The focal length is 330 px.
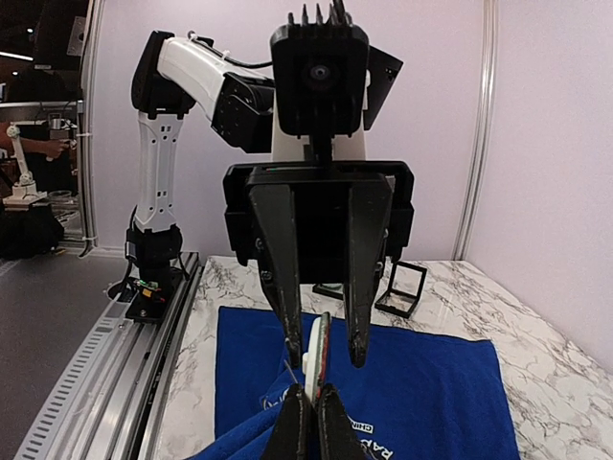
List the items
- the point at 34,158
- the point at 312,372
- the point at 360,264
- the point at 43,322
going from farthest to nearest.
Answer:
the point at 34,158 → the point at 43,322 → the point at 360,264 → the point at 312,372

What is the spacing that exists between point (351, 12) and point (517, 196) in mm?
594

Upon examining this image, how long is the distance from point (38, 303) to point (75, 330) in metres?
0.139

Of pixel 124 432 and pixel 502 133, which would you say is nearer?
pixel 124 432

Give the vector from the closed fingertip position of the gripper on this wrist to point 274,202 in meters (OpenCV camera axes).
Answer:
(-0.016, -0.064, 0.053)

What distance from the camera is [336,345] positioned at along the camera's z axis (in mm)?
465

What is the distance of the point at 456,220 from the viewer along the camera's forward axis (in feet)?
2.859

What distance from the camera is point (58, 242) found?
2.344 feet

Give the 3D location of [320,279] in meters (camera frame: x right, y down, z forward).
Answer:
(0.007, 0.029, 0.188)

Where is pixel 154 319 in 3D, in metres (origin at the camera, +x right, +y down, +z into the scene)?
(-0.254, 0.151, 0.488)

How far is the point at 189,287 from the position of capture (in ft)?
2.033

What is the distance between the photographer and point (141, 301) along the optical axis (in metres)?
0.524

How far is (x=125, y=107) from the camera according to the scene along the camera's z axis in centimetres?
65.2

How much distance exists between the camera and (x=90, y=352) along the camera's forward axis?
0.386m

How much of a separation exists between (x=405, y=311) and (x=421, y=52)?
24.58 inches

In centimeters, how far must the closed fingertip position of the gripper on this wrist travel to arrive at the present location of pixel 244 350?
36.8

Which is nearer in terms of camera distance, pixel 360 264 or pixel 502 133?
pixel 360 264

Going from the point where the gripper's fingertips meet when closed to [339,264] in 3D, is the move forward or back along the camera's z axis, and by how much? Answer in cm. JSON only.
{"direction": "forward", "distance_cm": 8.9}

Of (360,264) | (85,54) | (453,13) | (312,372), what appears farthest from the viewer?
(453,13)

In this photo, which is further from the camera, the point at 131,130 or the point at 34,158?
the point at 34,158

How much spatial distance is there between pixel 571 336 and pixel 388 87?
0.630m

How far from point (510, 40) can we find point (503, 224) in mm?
493

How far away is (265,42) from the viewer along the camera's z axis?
2.154ft

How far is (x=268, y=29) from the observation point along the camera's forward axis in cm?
64.7

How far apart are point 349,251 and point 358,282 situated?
1.5 centimetres

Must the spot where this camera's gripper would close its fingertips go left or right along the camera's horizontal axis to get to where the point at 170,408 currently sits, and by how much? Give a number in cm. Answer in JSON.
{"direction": "left", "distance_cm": 15.8}

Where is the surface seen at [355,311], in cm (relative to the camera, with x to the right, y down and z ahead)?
(1.8, 3.1, 11.7)
